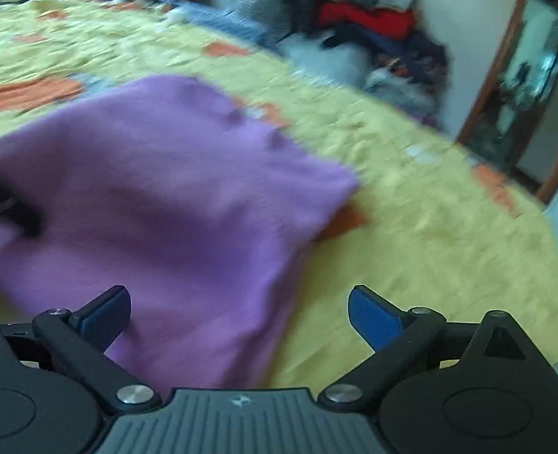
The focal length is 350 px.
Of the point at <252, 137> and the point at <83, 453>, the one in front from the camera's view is the point at <83, 453>.
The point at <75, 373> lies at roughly 6 centimetres from the camera.
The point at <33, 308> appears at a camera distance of 14 centimetres.
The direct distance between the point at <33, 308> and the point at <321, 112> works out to 47 centimetres.
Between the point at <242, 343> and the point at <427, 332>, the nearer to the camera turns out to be the point at <427, 332>.
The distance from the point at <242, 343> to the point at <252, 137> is 21 centimetres.
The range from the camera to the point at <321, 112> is 51 centimetres.
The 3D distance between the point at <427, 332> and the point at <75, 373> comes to 8 centimetres.
